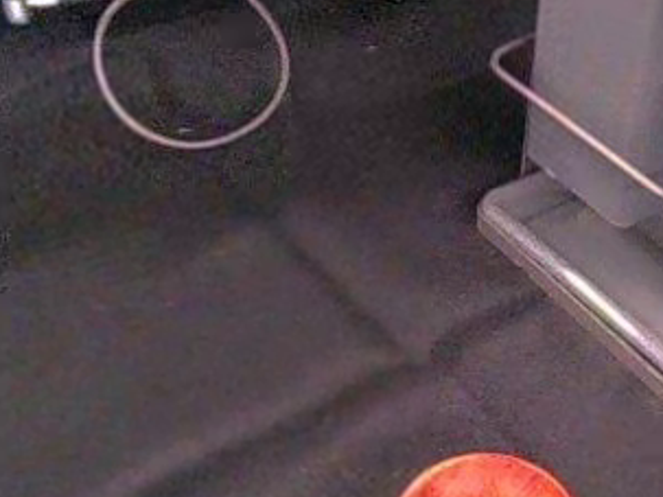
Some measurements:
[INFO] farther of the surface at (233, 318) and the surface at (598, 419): surface at (233, 318)
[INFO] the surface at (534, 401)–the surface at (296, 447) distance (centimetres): 8.8
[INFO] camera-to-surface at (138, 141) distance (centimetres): 44.3
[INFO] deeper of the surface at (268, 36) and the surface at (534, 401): surface at (268, 36)
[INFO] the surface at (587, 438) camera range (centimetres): 29.5
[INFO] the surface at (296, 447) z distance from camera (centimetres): 30.7
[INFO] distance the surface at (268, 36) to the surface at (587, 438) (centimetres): 31.1
